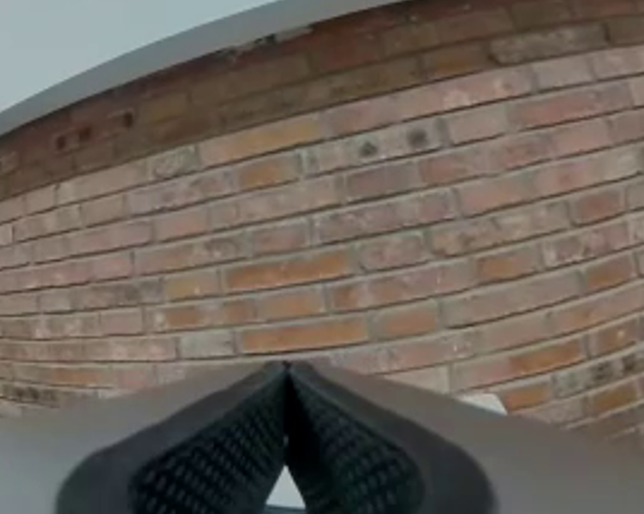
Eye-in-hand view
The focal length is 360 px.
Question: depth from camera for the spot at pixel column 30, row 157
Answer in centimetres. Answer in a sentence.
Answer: From the viewpoint of this photo, the spot at pixel column 30, row 157 is 67.8 cm away.

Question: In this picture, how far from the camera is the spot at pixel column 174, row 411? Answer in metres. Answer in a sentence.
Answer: The range from the camera to the spot at pixel column 174, row 411 is 0.072 m.

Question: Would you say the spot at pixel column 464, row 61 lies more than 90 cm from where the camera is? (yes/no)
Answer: no

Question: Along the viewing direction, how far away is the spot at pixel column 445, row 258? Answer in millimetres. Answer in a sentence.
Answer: The spot at pixel column 445, row 258 has a depth from the camera of 591 mm.

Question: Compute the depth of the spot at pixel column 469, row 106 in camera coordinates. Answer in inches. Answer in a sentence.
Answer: The spot at pixel column 469, row 106 sits 21.7 in from the camera.

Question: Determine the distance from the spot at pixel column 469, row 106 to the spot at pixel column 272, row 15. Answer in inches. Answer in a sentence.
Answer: Between the spot at pixel column 469, row 106 and the spot at pixel column 272, row 15, the distance is 13.9 in.

